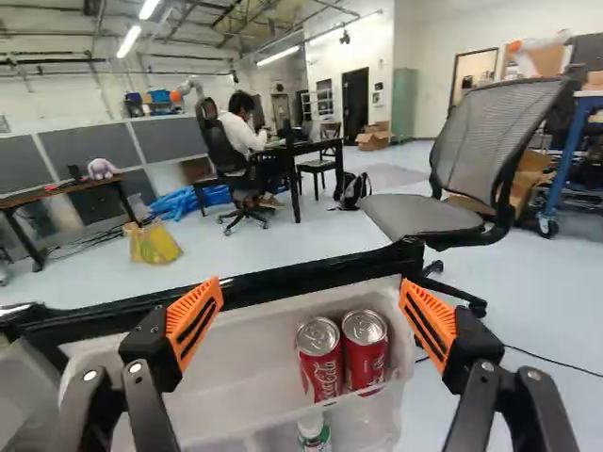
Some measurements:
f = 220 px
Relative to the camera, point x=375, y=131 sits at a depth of 6.4 meters.
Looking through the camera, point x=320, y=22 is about 6.1 meters away.
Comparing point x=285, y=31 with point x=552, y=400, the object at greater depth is point x=285, y=31.
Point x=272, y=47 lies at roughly 6.9 meters from the camera.
